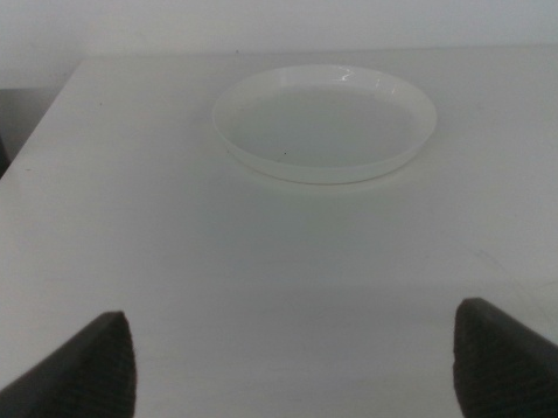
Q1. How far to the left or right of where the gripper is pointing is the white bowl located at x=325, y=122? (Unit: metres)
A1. right 0.035

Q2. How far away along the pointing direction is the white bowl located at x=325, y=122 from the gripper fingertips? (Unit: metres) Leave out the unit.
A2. 0.359

